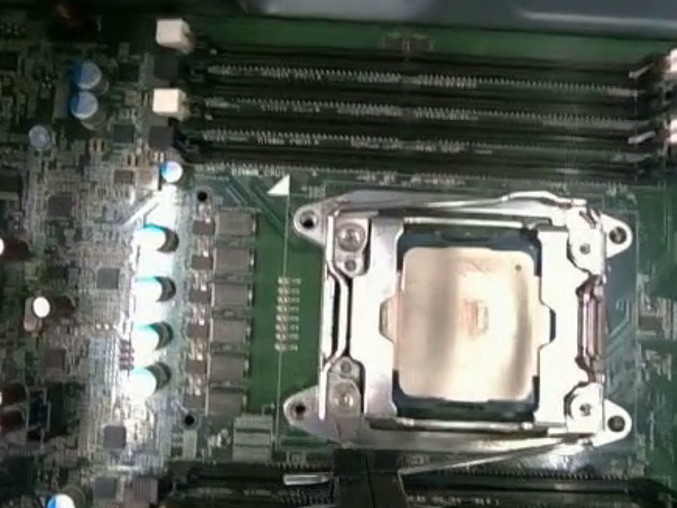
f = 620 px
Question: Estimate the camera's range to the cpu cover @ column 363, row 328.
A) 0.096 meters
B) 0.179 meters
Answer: B

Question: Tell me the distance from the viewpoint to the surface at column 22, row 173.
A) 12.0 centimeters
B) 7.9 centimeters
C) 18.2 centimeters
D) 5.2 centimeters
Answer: C

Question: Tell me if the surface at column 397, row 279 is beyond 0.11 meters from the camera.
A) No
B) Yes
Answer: B

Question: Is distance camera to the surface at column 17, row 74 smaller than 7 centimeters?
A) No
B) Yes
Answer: A

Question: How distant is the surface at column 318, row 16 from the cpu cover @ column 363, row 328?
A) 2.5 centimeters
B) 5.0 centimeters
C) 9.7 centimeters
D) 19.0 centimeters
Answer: C

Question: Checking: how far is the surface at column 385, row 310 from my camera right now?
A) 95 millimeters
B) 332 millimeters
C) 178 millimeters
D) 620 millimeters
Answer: C

